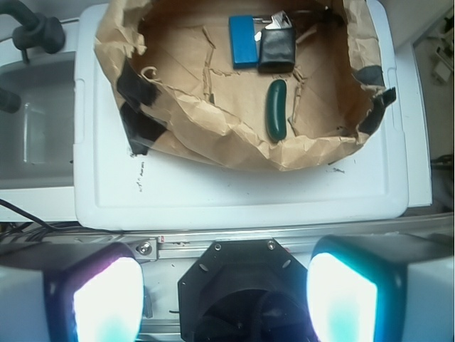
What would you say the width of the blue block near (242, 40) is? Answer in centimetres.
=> 3.0 centimetres
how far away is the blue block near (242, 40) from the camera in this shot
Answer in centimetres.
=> 28.1 centimetres
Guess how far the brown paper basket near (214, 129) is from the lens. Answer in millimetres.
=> 189 millimetres
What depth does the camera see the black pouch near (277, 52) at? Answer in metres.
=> 0.270 metres
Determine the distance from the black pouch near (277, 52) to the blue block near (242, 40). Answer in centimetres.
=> 4.7 centimetres
